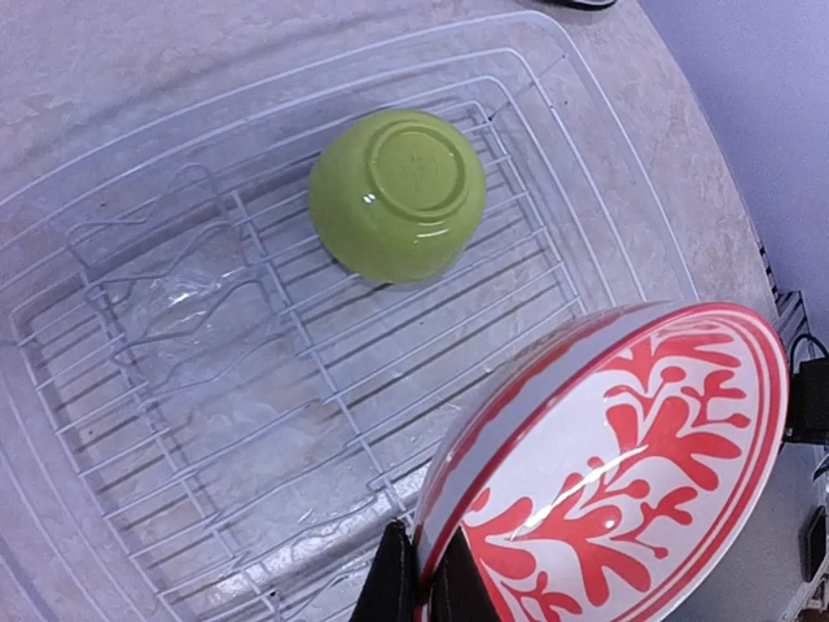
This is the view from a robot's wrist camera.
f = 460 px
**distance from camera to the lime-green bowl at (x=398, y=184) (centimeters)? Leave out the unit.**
24.1

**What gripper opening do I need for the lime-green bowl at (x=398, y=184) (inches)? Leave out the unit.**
3.8

